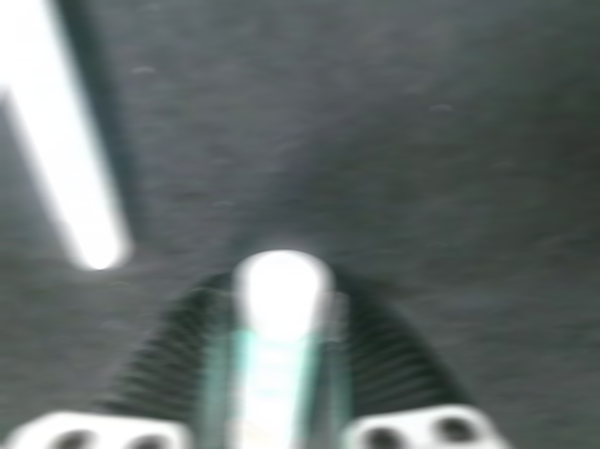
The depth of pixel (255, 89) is 9.1cm.
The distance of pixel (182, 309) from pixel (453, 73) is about 7.7cm.
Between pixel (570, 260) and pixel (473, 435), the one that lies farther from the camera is pixel (570, 260).
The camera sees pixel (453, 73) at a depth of 8.7cm.
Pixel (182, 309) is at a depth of 10.8cm.
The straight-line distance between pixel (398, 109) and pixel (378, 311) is 4.8cm.
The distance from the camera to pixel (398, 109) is 9.2cm.
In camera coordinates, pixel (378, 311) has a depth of 11.1cm.
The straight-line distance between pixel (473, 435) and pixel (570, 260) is 5.5cm.
